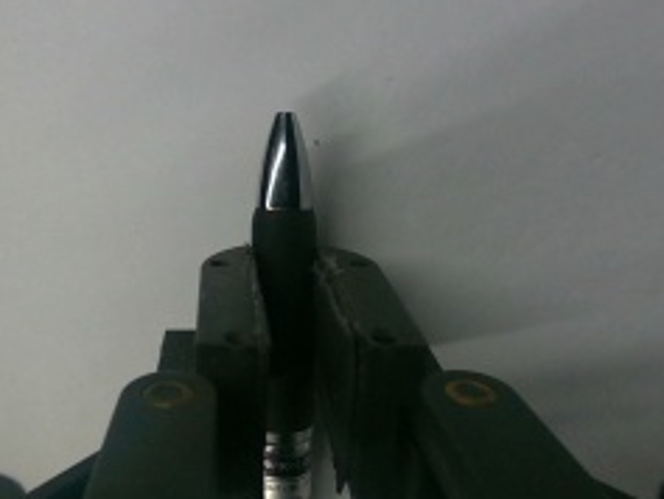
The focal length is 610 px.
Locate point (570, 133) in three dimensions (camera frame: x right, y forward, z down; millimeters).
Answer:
(36, 100, -18)

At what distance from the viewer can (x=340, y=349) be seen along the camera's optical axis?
0.259 ft

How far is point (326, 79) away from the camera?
113mm

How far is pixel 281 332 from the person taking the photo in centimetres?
9.3

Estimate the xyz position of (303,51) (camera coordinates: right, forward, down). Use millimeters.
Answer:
(-6, 114, -36)

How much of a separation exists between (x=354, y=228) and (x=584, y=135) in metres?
0.037

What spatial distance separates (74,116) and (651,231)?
11.5 cm

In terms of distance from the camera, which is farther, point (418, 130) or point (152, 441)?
point (418, 130)

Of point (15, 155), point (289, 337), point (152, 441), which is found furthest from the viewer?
point (15, 155)

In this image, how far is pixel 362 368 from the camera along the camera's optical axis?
73mm

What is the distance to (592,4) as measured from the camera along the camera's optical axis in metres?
0.098

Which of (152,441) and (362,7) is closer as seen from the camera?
(152,441)

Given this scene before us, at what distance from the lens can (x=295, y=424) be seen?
0.314 feet

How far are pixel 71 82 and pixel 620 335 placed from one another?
0.120 meters

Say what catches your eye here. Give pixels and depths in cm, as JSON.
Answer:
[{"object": "pen", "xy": [284, 228], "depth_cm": 9.1}]

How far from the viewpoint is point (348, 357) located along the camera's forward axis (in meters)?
0.075

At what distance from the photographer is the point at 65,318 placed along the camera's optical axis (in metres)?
0.140

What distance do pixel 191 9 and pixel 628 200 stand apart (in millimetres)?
86
